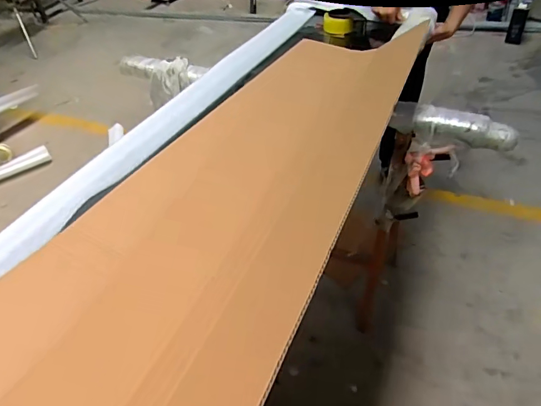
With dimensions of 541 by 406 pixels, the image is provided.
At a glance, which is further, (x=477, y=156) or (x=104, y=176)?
(x=477, y=156)

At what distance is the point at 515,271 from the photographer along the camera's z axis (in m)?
1.674

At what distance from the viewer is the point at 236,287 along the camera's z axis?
60.4 centimetres

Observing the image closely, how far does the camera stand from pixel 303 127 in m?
1.006

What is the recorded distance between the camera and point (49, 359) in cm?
63.5

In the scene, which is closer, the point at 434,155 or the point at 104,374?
the point at 104,374

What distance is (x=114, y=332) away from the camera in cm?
67.2

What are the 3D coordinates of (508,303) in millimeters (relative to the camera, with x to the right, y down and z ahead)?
(895, 379, 1634)

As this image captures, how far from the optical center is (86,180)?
3.018 ft

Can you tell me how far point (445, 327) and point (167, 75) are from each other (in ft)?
4.540

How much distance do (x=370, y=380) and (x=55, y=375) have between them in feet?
4.040

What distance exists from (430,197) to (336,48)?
99.9 cm

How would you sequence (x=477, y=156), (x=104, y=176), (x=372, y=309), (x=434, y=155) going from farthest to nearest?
(x=477, y=156), (x=372, y=309), (x=434, y=155), (x=104, y=176)

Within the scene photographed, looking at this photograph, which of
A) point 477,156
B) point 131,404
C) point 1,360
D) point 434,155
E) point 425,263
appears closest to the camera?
point 131,404

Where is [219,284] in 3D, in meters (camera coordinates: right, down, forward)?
(-0.072, 0.115, 0.613)

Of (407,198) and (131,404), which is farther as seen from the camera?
(407,198)

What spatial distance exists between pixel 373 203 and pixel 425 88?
172.2 centimetres

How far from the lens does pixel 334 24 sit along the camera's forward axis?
148.3 centimetres

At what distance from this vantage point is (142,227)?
811 millimetres

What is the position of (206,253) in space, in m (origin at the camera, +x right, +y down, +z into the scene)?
(-0.114, 0.089, 0.768)

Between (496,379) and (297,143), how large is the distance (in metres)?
1.100

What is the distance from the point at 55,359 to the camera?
25.06 inches

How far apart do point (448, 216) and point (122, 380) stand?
164.4 cm
